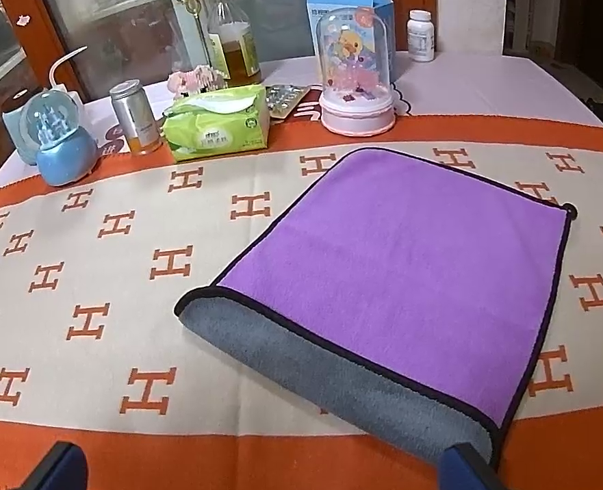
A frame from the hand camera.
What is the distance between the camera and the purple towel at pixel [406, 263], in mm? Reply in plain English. About 394 mm from the camera.
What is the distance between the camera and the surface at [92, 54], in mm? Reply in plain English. About 818 mm from the camera.
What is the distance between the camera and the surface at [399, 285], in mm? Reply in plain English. About 378 mm from the camera.
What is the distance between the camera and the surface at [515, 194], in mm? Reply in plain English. About 453 mm from the camera.
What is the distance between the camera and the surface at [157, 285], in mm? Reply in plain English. About 416 mm from the camera.
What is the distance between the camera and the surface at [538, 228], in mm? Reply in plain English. About 412 mm from the camera.
